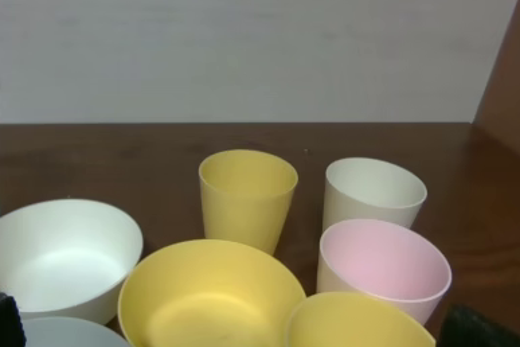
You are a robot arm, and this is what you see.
(1) Where along the depth axis is the yellow bowl at x=210, y=293, counting from the camera? Roughly is fine. Say it as you would aloud.
Solution: three hundred thirty-four millimetres
(2) How far is the white bowl at x=55, y=256 laterally from where the fingertips are? Roughly is fine. Say it as you would aloud.
Solution: one hundred thirty-eight millimetres to the left
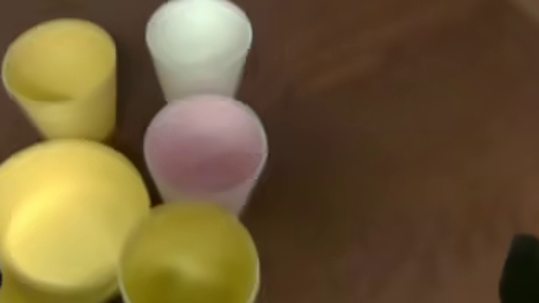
(3) Where along the depth axis is the yellow bowl at x=59, y=202, counting from the camera? Roughly is fine. Say it as you would aloud.
Solution: three hundred ninety-three millimetres
(4) How far is the yellow plastic cup at x=59, y=59 laterally from where the fingertips are? Roughly is fine. Say it as you would aloud.
Solution: one hundred forty millimetres to the left
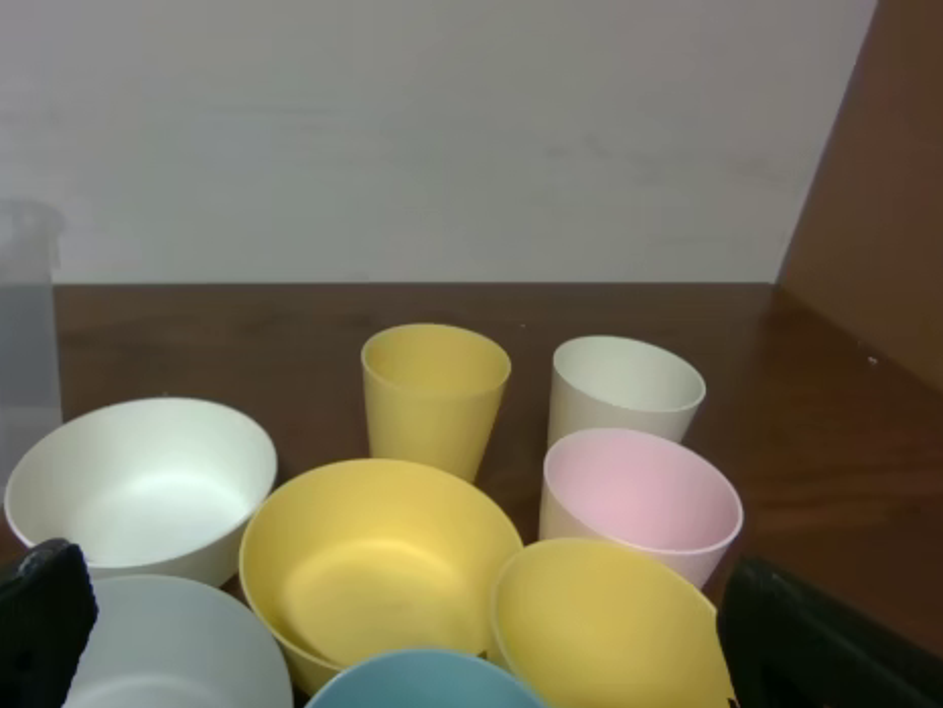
(5) Where along the depth axis is the white bowl at x=147, y=479, counting from the camera? Roughly is fine. Say it as you would aloud.
Solution: three hundred fifty-eight millimetres
(6) How far is the light blue cup at x=416, y=688 laterally from where the fingertips are? Roughly is fine. Say it as you would aloud.
Solution: six millimetres to the right
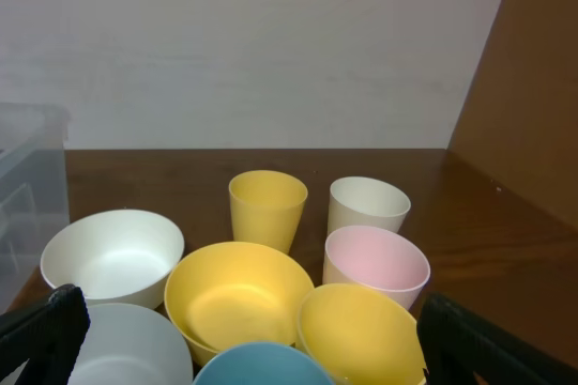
(7) Where along the depth axis is the light blue cup at x=258, y=363, counting from the camera? Roughly is fine. Say it as you would aloud.
Solution: one hundred ninety-three millimetres
(8) How far is the yellow bowl at x=237, y=288 laterally from where the fingertips are? Roughly is fine. Say it as you would aloud.
Solution: eleven millimetres to the left
